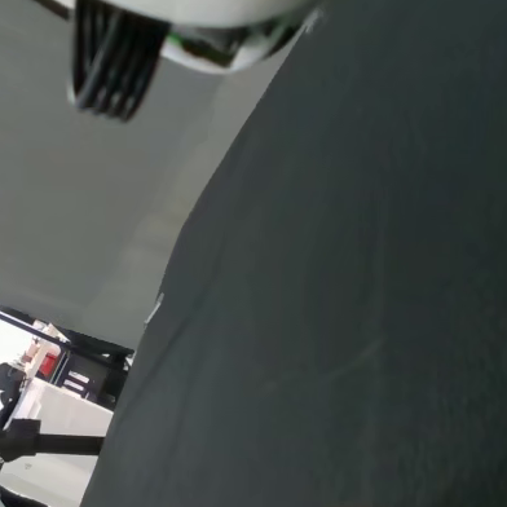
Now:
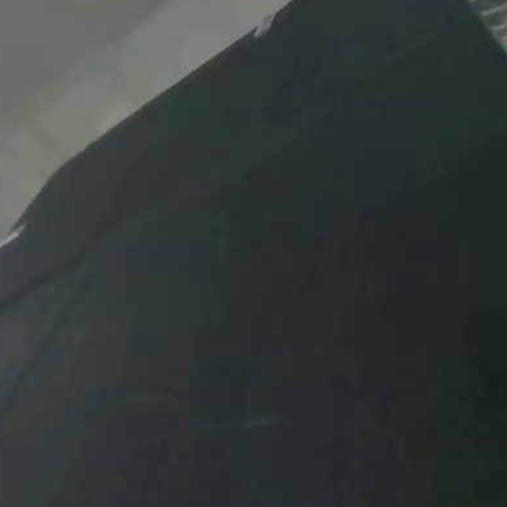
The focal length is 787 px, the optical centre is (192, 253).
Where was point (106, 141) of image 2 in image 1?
[211, 188]
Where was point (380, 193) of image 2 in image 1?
[432, 93]
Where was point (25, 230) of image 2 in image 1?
[164, 297]
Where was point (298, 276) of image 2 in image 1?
[377, 206]
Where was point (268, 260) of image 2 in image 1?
[351, 208]
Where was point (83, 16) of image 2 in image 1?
[155, 88]
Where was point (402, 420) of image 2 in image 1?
[492, 282]
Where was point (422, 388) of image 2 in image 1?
[503, 243]
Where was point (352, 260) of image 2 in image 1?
[420, 165]
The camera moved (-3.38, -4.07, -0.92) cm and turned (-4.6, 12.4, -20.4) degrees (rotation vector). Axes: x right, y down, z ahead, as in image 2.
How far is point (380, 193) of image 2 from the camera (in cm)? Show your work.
Same point in image 1: (432, 93)
Lens distortion: small
With the camera's turn undone = (432, 93) rotated by (4.6, -12.4, 20.4) degrees = (310, 98)
Disparity in y = 98 - 193 = -95 px
Pixels from centre = 98 - 253 = -155 px
Depth = (focal length * move down - pixels from centre * move ahead) / disparity = (787 * (-4.07) - (-155) * (-0.92)) / (-95) = (-3203.09 - 142.6) / (-95) = -3345.69 / (-95) = 35.2 cm
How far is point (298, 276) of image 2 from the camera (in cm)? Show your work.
Same point in image 1: (377, 206)
Lens distortion: small
With the camera's turn undone = (377, 206) rotated by (4.6, -12.4, 20.4) degrees = (223, 182)
Disparity in y = 182 - 276 = -94 px
Pixels from centre = 182 - 253 = -71 px
Depth = (focal length * move down - pixels from centre * move ahead) / disparity = (787 * (-4.07) - (-71) * (-0.92)) / (-94) = (-3203.09 - 65.32) / (-94) = -3268.41 / (-94) = 34.8 cm
